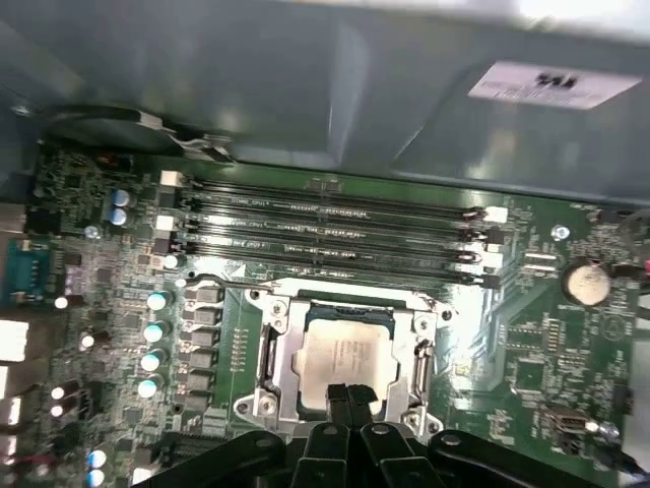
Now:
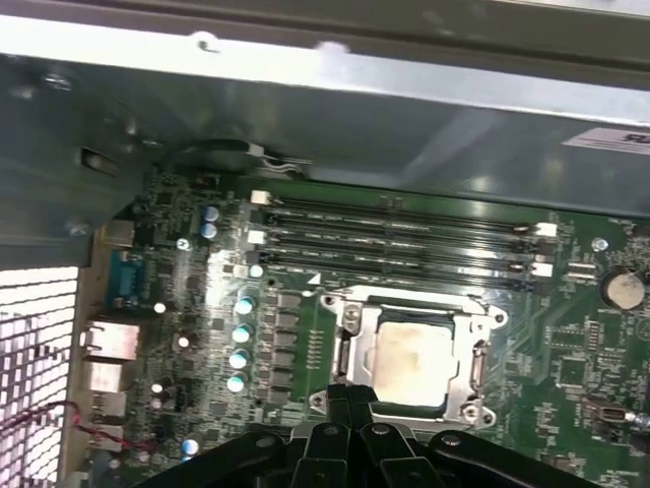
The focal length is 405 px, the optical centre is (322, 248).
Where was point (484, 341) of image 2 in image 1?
[429, 341]
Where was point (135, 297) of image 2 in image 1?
[38, 291]
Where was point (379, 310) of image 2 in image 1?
[308, 306]
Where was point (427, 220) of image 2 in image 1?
[364, 204]
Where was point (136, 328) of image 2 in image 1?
[26, 325]
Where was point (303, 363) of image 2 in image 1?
[226, 365]
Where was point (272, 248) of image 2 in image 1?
[191, 237]
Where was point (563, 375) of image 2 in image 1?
[518, 379]
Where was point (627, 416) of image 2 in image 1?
[588, 426]
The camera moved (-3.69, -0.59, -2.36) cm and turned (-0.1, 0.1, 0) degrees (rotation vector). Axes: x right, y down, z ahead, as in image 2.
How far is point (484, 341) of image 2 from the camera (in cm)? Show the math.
Same point in image 1: (429, 341)
Lens distortion: small
Without the rotation = (429, 341) rotated by (0.1, -0.1, 0) degrees = (428, 340)
Shift in x = 428 − 484 = -56 px
Pixels from centre = 428 − 322 = 106 px
Depth = (focal length × move right − pixels from centre × move ahead) ÷ shift = (405 × (-3.69) − 106 × (-2.36)) ÷ (-56) = (-1494.45 − (-250.16)) ÷ (-56) = -1244.29 ÷ (-56) = 22.2 cm
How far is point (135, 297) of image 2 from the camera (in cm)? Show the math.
Same point in image 1: (38, 291)
Lens distortion: small
Without the rotation = (38, 291) rotated by (0.1, -0.1, 0) degrees = (37, 290)
Shift in x = 37 − 135 = -98 px
Pixels from centre = 37 − 322 = -285 px
Depth = (focal length × move right − pixels from centre × move ahead) ÷ shift = (405 × (-3.69) − (-285) × (-2.36)) ÷ (-98) = (-1494.45 − 672.6) ÷ (-98) = -2167.05 ÷ (-98) = 22.1 cm
